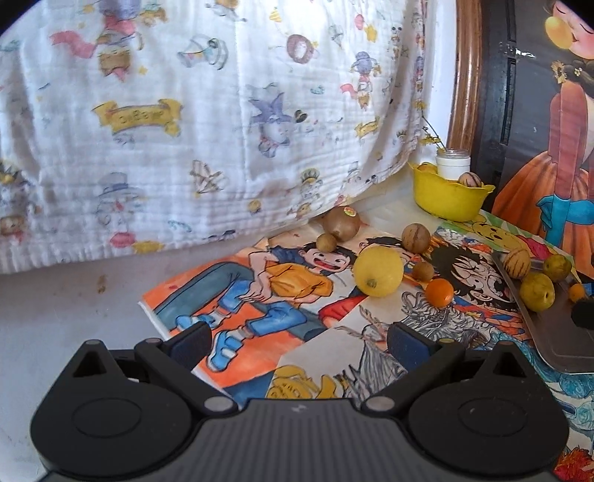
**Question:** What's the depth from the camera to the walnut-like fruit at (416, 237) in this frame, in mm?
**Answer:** Close to 385 mm.

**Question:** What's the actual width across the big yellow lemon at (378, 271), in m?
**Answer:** That'd be about 0.055 m.

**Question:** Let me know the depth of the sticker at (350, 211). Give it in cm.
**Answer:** Depth: 39.4 cm.

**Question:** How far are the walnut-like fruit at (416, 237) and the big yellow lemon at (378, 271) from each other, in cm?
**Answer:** It comes to 15.8 cm.

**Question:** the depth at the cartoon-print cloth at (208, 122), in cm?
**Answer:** It's about 20.1 cm away.

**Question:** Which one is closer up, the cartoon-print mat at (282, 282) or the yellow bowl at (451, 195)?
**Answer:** The cartoon-print mat is closer to the camera.

